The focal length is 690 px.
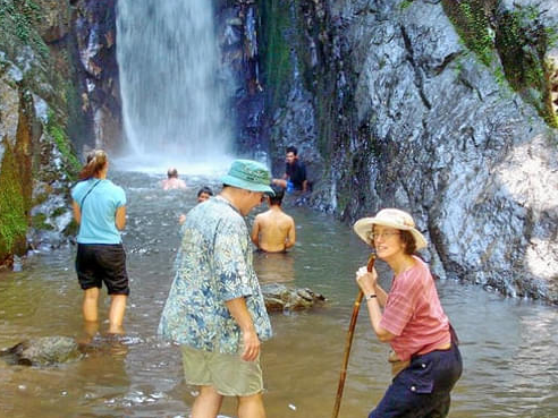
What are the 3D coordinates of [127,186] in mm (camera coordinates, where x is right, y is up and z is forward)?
(-4136, 621, 18572)

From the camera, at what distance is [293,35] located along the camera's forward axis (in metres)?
20.3

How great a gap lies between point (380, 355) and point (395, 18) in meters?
9.00

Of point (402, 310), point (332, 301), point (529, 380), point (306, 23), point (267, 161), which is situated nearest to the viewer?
point (402, 310)

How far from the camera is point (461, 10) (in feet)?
40.1

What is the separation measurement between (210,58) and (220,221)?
24.8 metres

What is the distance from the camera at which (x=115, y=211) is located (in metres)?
6.34

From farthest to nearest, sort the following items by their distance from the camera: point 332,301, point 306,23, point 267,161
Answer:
1. point 267,161
2. point 306,23
3. point 332,301

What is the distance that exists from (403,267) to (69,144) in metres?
12.5

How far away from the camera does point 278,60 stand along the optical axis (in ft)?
71.4

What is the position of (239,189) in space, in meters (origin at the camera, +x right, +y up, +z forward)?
(-0.22, 0.11, 3.84)

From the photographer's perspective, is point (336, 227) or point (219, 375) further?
point (336, 227)

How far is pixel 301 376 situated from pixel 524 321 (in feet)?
9.95

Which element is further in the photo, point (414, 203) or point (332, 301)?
point (414, 203)

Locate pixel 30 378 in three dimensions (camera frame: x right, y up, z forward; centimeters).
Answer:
(-195, -133, 528)

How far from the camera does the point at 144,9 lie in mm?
27653

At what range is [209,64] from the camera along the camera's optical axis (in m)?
27.7

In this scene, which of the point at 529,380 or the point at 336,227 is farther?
the point at 336,227

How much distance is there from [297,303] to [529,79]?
17.5 feet

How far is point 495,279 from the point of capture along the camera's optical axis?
906 cm

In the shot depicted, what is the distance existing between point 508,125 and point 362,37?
16.3ft

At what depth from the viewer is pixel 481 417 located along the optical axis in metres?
4.92

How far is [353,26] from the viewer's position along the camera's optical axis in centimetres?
1482
